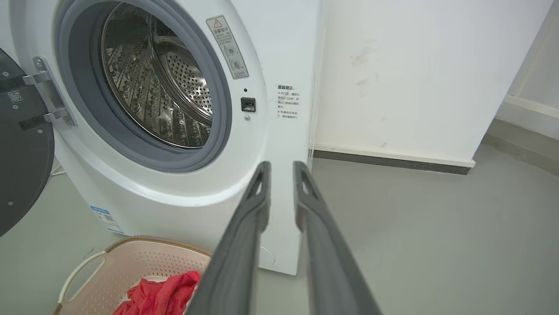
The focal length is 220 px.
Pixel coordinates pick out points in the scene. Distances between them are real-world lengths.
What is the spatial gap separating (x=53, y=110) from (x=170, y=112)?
0.33 m

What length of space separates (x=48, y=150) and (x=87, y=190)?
17.4cm

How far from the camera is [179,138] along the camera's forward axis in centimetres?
70.3

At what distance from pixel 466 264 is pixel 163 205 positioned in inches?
33.27

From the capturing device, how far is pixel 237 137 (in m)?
0.38

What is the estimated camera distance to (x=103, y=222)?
0.64m

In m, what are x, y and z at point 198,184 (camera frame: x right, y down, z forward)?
(-0.175, 0.064, 0.466)

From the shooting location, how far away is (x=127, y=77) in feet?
1.85

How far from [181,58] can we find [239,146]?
20.12 inches

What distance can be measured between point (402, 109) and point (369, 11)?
37.5 cm

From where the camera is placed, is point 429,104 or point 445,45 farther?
point 429,104

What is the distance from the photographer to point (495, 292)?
0.52m

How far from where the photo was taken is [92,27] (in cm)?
37.5

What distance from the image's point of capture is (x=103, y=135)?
0.45 m

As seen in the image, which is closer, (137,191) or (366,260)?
(137,191)

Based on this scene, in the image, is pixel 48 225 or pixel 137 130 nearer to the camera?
pixel 137 130

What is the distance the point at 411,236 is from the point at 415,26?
686 mm

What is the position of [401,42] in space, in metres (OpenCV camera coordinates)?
(0.420, -0.384, 0.719)

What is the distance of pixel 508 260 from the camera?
592mm

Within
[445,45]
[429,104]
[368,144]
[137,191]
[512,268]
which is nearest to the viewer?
[137,191]

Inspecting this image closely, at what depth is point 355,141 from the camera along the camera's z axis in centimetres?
96.3

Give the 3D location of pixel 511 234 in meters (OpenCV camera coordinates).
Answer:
(0.774, 0.266, 0.666)

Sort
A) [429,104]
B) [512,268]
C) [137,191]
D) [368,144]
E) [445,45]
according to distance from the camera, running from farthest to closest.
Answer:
[368,144] → [429,104] → [445,45] → [512,268] → [137,191]
